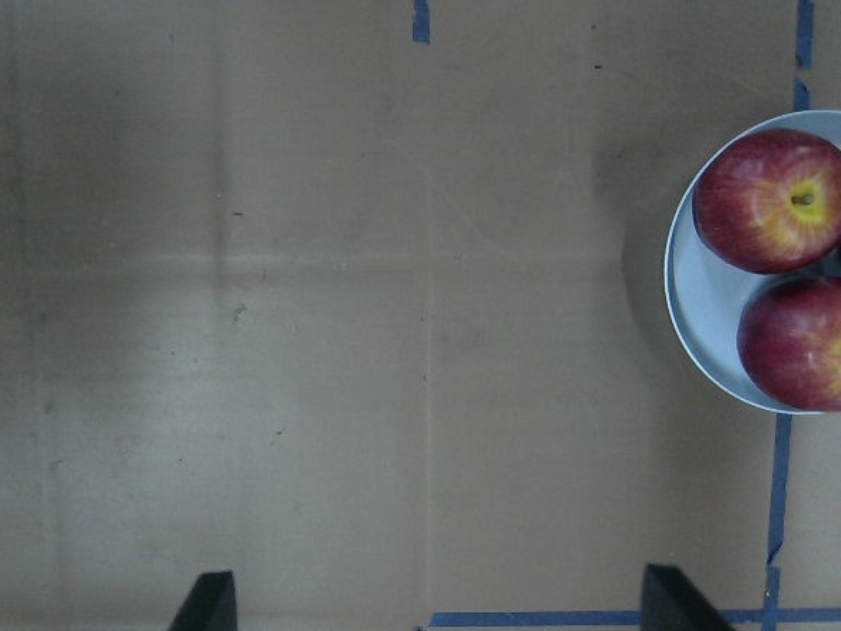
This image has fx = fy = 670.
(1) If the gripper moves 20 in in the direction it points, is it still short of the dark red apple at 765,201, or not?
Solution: no
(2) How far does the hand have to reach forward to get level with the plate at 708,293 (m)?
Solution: approximately 0.264 m
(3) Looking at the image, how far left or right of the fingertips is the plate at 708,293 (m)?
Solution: right 0.187 m
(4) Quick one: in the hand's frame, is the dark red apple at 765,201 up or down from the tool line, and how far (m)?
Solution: up 0.114 m
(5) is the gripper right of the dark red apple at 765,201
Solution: no
